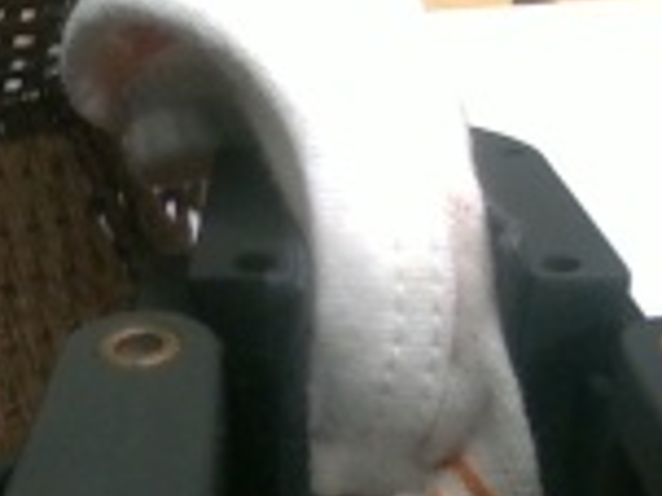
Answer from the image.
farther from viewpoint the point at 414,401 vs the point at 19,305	point at 19,305
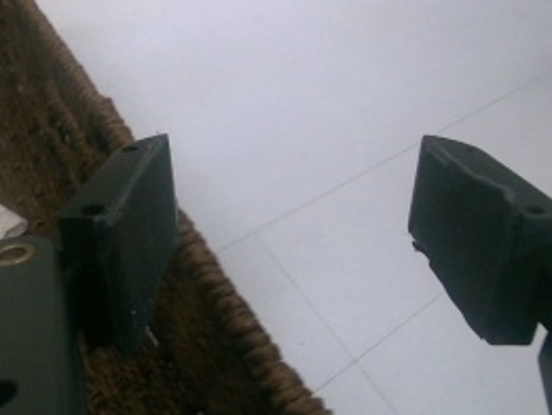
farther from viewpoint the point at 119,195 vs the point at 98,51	point at 98,51
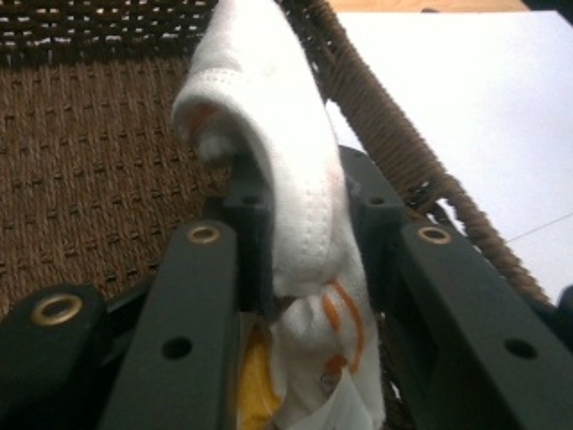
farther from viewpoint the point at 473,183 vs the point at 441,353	point at 473,183
